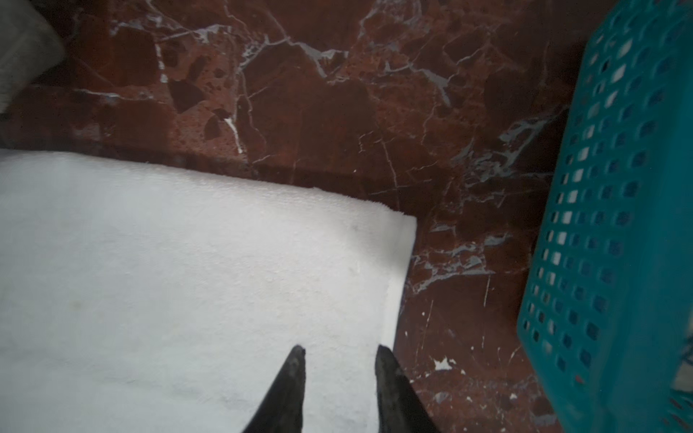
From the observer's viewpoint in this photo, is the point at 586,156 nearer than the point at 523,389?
Yes

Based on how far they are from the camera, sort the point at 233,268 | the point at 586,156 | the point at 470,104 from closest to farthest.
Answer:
the point at 586,156
the point at 470,104
the point at 233,268

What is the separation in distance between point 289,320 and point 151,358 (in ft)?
0.406

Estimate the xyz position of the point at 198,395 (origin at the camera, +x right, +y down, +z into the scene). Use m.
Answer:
(-0.114, 0.136, 0.199)

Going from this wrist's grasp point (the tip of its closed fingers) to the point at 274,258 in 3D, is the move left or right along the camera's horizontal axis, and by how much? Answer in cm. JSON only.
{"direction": "left", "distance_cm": 4.7}

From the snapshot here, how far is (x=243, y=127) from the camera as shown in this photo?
0.184 meters

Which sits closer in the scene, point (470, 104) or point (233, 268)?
point (470, 104)

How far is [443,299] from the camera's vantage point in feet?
0.572

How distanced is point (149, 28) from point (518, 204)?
0.298 m

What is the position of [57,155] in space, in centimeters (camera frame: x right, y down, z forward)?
(-23.4, -4.9, 20.3)

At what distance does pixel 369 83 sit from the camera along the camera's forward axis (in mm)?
171

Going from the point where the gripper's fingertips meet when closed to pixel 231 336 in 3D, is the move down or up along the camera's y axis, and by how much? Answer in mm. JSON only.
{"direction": "down", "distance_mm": 37}

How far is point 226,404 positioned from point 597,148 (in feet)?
0.948

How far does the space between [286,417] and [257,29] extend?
0.217m

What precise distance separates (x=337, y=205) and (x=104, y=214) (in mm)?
193

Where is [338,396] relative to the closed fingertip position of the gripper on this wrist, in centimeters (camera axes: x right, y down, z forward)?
(0.2, 7.8, 9.2)

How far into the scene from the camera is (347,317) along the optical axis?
18.2 centimetres

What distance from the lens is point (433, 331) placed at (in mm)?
176

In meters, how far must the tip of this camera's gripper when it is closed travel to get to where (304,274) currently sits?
0.093

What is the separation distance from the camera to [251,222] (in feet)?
0.612

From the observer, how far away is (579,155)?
133 mm

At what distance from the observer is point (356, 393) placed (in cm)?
18.5

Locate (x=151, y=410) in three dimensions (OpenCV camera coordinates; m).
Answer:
(-0.157, 0.152, 0.205)

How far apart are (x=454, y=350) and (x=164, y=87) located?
28.7cm

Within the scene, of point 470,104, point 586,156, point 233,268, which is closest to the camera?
point 586,156

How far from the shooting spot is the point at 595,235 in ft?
0.354

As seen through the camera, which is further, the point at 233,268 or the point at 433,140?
the point at 233,268
